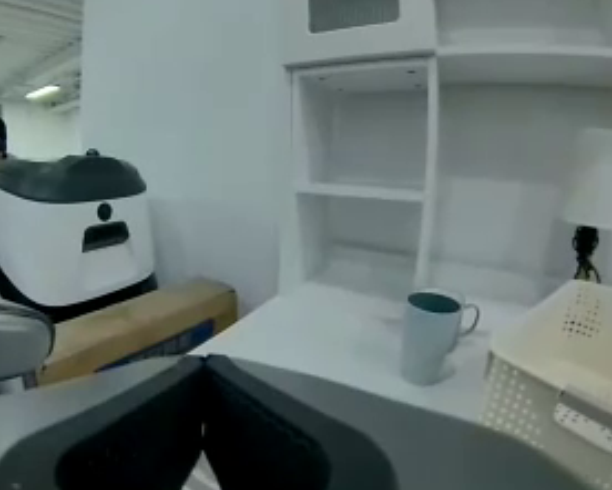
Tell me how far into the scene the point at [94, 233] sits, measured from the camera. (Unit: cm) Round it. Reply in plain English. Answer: The range from the camera to the point at [94, 233] is 83 centimeters.
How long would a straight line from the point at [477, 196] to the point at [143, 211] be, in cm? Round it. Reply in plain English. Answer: The point at [477, 196] and the point at [143, 211] sit about 97 centimeters from each other.
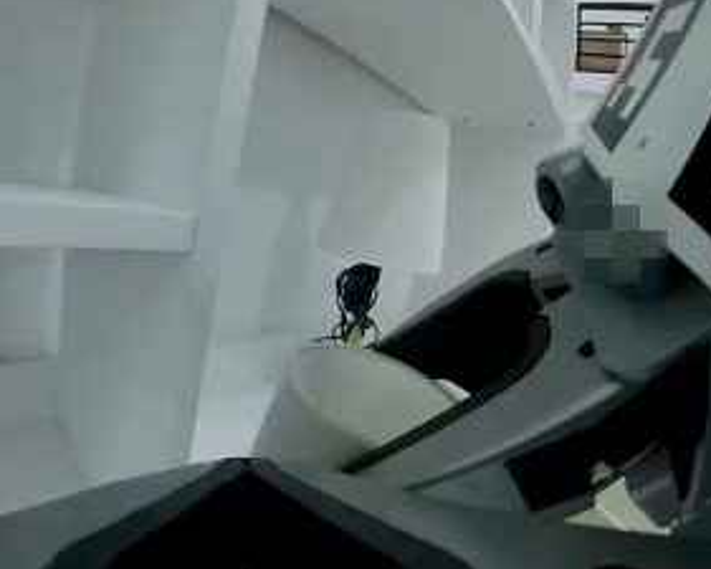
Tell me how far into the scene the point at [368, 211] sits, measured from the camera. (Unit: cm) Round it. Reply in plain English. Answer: The range from the camera to the point at [368, 211] is 42 centimeters.
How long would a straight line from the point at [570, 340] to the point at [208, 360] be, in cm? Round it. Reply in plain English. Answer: The point at [570, 340] and the point at [208, 360] sit about 43 centimeters from each other.
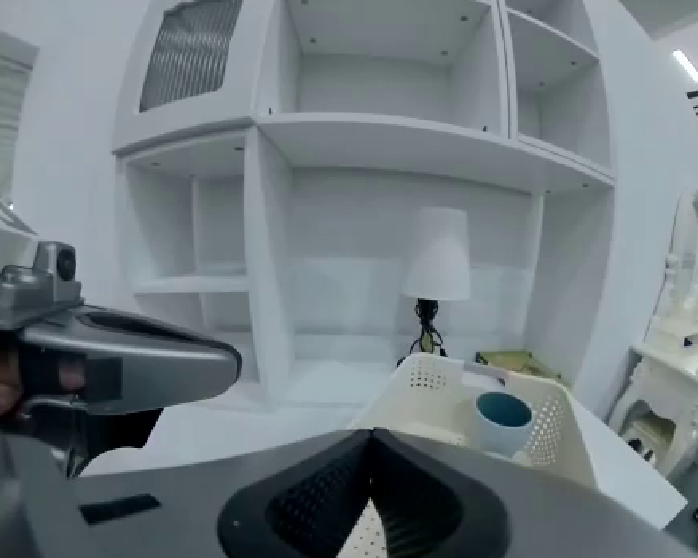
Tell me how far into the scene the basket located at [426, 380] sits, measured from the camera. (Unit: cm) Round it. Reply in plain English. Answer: The range from the camera to the basket located at [426, 380] is 37 centimeters.
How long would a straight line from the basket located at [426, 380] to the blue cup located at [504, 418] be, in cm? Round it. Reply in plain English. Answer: The basket located at [426, 380] and the blue cup located at [504, 418] sit about 14 centimeters from each other.
